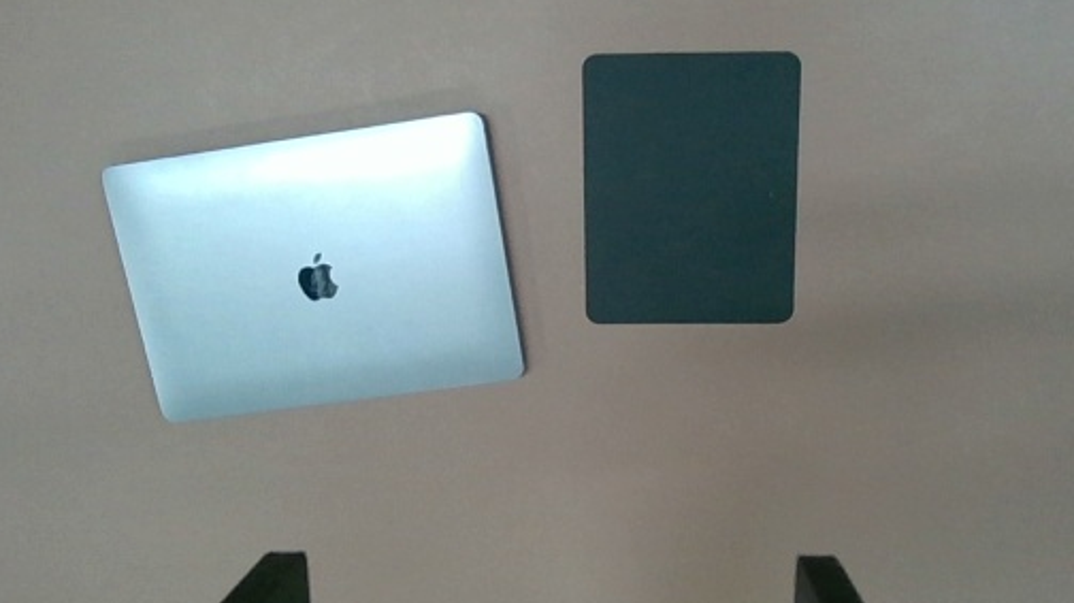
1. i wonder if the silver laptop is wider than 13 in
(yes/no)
No
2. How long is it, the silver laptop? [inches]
12.0 in
